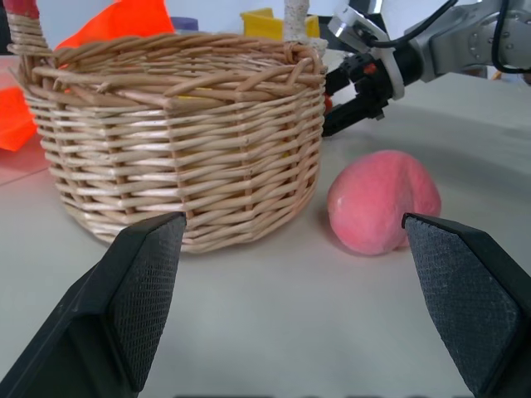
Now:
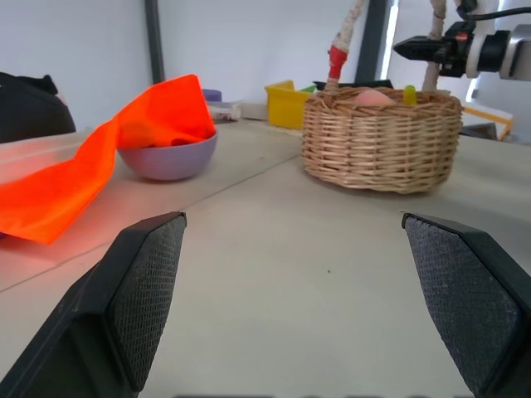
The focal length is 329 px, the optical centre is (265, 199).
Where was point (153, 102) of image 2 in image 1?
[116, 20]
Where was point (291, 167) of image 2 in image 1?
hidden
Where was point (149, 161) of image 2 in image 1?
hidden
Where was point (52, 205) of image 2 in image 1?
[16, 118]
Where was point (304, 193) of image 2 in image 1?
hidden
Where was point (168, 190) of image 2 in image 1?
hidden
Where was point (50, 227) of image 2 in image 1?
[14, 136]
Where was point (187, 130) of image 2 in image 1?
hidden
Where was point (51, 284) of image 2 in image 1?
[20, 190]
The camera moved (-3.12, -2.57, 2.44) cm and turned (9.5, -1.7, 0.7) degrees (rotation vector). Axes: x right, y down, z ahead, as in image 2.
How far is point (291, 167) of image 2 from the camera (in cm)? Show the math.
Match in image 1: hidden, so can't triangulate
Estimated depth ~ 48.4 cm
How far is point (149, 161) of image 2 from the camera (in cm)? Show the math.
Match in image 1: hidden, so can't triangulate
Estimated depth ~ 39.0 cm
